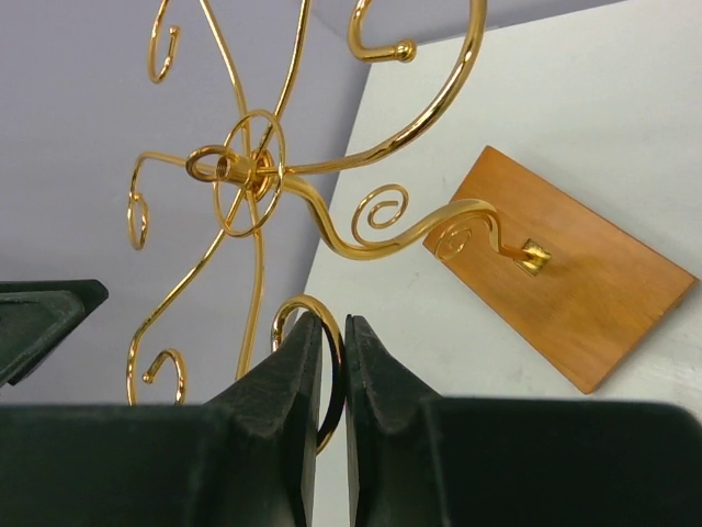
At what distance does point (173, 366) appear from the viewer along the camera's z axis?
1.996ft

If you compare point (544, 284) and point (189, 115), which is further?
point (189, 115)

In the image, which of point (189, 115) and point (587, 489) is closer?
point (587, 489)

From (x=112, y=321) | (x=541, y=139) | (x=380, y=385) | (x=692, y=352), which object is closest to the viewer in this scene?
(x=380, y=385)

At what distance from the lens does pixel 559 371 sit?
400mm

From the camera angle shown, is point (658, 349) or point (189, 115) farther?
point (189, 115)

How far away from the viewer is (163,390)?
1.977ft

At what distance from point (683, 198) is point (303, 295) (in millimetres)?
446

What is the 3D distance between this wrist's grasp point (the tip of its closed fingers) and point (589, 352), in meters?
0.314

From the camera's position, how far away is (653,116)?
417 mm

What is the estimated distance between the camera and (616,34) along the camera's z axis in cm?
45.7

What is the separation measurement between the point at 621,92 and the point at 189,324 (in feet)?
1.788

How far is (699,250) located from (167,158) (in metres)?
0.530

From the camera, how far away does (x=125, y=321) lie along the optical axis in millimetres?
561

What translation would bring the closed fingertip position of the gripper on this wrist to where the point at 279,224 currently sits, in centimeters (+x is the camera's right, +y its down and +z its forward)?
(-9.6, -7.3, 52.6)

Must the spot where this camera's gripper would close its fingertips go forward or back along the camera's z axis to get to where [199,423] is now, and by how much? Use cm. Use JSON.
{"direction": "back", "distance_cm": 11.6}

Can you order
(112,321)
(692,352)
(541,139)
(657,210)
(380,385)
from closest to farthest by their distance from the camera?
(380,385)
(692,352)
(657,210)
(541,139)
(112,321)

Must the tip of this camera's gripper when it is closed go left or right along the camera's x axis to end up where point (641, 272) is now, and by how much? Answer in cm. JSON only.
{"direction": "right", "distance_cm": 23.3}

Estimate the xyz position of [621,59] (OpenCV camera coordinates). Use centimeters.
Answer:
(25.5, -19.2, 44.9)

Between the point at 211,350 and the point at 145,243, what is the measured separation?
0.561ft

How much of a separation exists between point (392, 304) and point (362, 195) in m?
0.169

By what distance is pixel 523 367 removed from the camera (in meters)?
0.443

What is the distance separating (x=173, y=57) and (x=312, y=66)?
0.198 m

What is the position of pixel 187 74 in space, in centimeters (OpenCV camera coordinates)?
(-19.6, -22.5, 56.0)

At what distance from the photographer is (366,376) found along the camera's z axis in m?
0.093

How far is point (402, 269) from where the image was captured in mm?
577

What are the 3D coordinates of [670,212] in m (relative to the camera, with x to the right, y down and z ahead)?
(0.260, -0.041, 0.388)
